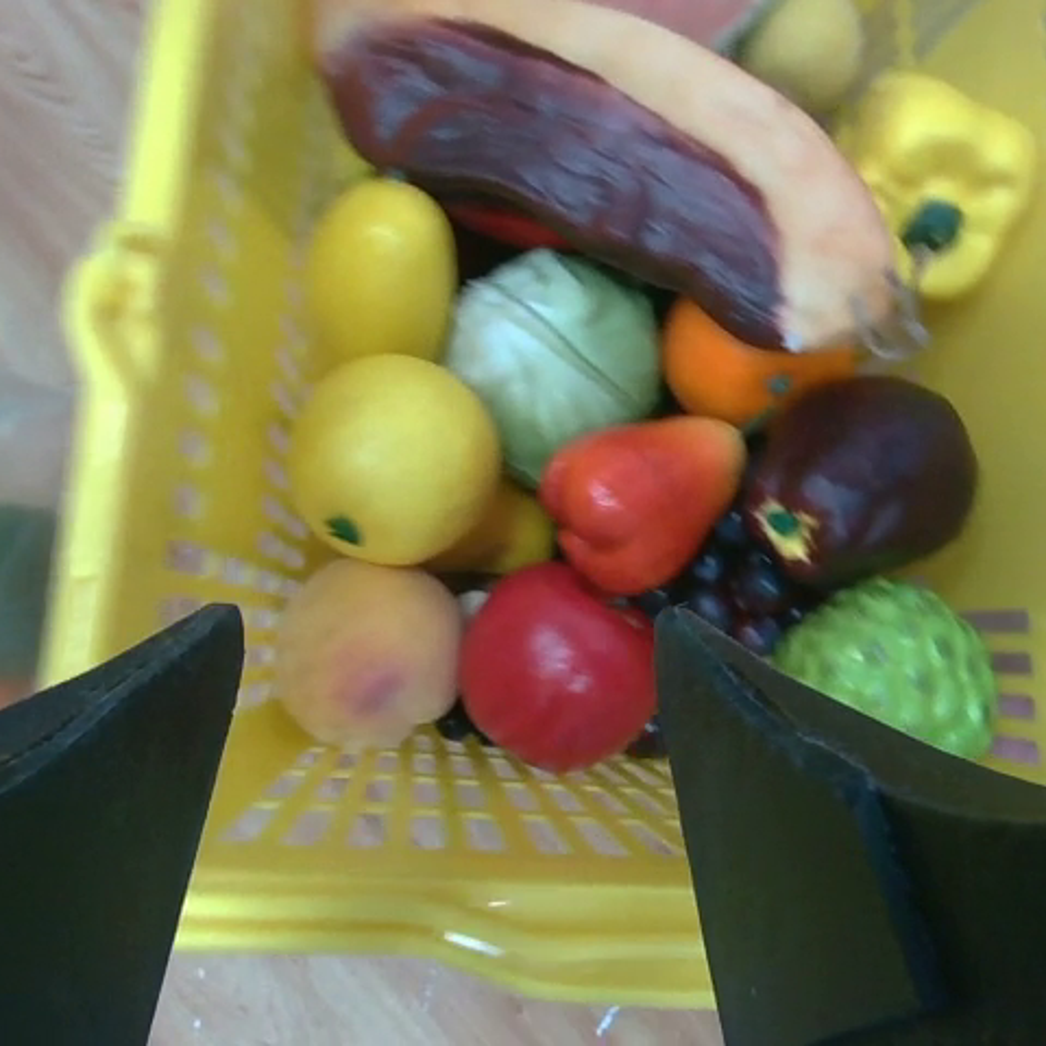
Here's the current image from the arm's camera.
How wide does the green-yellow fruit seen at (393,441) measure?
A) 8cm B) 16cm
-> A)
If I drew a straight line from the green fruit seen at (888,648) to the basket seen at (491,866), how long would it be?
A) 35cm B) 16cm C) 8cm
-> B)
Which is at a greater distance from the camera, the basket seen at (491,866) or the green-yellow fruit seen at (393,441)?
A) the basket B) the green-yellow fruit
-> B)
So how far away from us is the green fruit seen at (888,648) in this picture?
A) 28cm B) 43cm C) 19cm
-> A)
